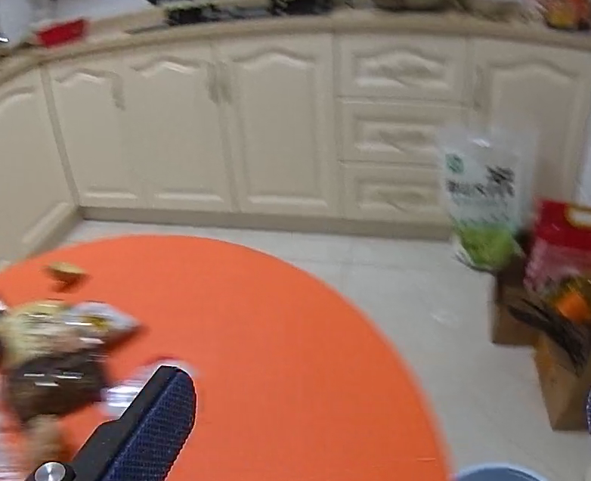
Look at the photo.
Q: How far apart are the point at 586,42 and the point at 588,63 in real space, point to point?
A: Just about 0.3 feet.
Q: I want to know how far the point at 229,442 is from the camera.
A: I'd say 1.0 feet.
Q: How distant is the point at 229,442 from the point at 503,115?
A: Approximately 5.1 feet.
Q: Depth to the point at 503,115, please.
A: Looks like 5.0 feet.
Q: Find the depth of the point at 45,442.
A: About 1.1 feet.
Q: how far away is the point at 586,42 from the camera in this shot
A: The camera is 4.1 feet from the point at 586,42.
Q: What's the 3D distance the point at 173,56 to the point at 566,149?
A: Around 5.0 feet, point to point.
